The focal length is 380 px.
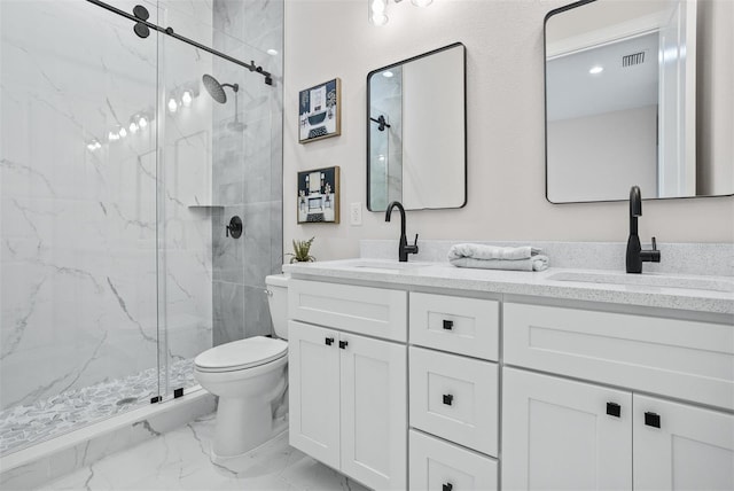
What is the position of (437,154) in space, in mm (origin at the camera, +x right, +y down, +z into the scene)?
(315, -407, 1684)

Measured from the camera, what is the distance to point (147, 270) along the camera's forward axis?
6.98 ft

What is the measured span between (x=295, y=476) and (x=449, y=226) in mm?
1247

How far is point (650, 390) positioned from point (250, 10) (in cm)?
289

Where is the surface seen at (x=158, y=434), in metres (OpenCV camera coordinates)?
(-1.04, 0.94, 1.88)

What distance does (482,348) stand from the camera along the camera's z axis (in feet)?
3.42

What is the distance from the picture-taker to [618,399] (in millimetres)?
855

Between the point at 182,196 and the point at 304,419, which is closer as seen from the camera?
the point at 304,419

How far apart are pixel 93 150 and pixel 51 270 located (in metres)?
0.68

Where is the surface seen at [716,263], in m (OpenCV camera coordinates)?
(1.04, 0.05, 1.12)

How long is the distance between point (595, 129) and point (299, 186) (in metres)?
1.49

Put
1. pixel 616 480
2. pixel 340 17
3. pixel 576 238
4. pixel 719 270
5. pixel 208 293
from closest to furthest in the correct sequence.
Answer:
1. pixel 616 480
2. pixel 719 270
3. pixel 576 238
4. pixel 340 17
5. pixel 208 293

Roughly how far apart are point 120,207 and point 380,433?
1.85m

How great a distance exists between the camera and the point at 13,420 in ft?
5.81

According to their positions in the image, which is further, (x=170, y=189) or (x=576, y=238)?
(x=170, y=189)

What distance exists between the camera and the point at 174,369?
84.6 inches

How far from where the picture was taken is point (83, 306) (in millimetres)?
2074

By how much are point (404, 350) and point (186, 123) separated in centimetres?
192

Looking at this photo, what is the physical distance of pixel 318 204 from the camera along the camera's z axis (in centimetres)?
211

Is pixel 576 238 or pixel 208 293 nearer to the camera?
pixel 576 238

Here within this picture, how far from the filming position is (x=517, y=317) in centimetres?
99

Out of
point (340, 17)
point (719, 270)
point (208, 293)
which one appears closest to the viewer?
point (719, 270)

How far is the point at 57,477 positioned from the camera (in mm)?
1553
